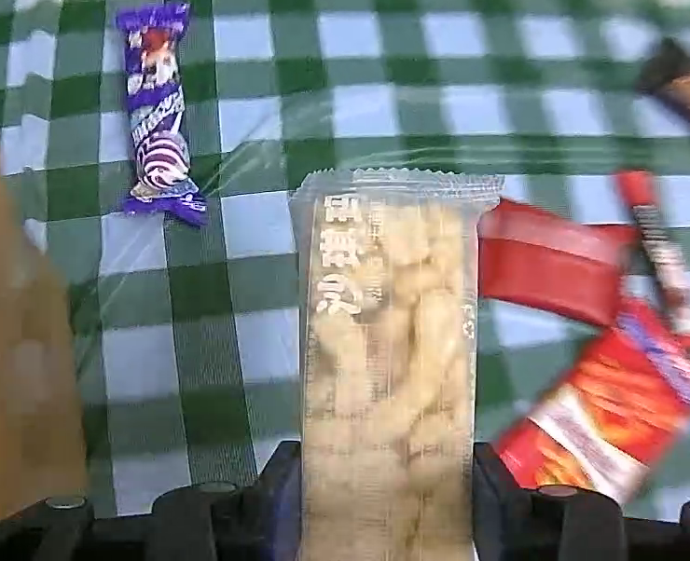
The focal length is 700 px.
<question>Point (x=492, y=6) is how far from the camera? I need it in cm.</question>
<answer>39</answer>
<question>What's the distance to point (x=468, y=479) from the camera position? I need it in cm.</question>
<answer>14</answer>
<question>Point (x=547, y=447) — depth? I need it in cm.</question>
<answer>29</answer>
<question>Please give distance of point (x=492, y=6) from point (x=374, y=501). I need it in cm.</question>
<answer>34</answer>
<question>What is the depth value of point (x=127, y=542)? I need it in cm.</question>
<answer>9</answer>
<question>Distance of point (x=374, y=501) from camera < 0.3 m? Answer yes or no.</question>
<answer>yes</answer>
